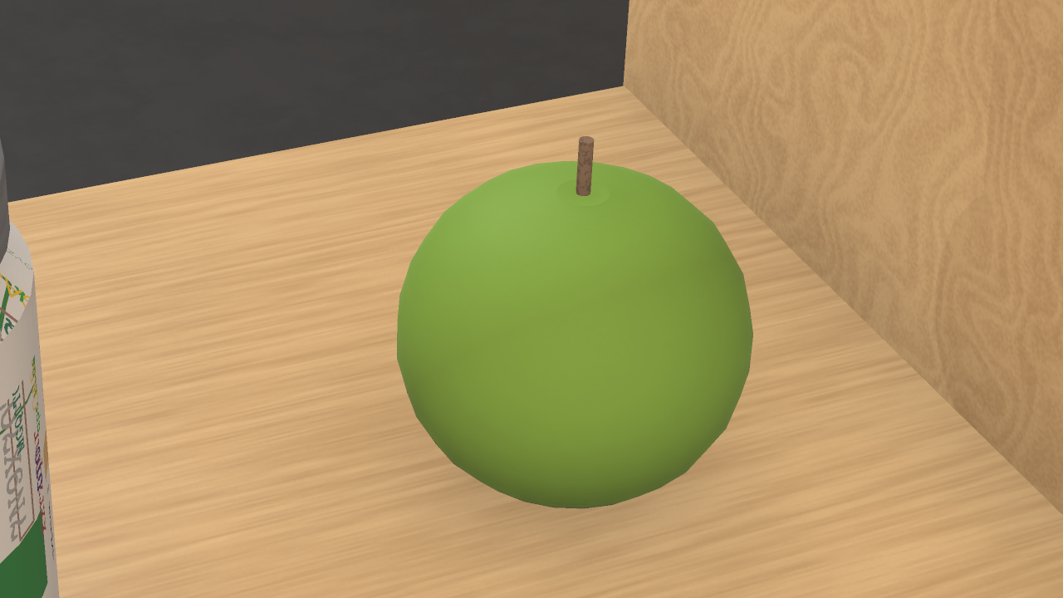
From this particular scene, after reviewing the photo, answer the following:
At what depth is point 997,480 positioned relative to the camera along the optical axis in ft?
1.482

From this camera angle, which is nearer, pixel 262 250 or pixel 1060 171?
pixel 1060 171

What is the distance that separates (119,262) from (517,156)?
0.094 meters

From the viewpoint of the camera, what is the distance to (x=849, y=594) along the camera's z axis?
42.3 centimetres

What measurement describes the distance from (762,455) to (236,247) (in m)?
0.121

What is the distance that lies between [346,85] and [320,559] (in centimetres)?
75.5

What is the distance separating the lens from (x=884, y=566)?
43.0cm

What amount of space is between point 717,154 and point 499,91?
0.634 meters

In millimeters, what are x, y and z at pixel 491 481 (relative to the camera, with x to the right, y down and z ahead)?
(-7, 31, 424)

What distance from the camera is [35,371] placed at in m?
0.341

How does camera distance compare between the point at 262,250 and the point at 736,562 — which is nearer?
the point at 736,562

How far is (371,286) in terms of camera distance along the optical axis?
1.630 feet

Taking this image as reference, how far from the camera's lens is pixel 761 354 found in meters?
0.483

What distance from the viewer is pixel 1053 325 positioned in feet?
1.426

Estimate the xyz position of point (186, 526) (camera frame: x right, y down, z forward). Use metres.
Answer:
(-0.060, 0.039, 0.431)

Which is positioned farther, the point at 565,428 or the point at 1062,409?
the point at 1062,409

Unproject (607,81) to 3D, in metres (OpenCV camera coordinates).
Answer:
(0.036, -0.103, 1.178)

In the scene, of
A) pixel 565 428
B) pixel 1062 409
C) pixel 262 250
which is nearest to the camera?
pixel 565 428

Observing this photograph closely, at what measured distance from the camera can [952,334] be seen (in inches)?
18.32

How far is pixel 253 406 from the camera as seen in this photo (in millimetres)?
461

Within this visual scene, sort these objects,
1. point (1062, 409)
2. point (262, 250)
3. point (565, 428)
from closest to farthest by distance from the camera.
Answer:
1. point (565, 428)
2. point (1062, 409)
3. point (262, 250)

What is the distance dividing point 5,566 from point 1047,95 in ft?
0.632

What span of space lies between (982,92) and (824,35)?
5.3 centimetres
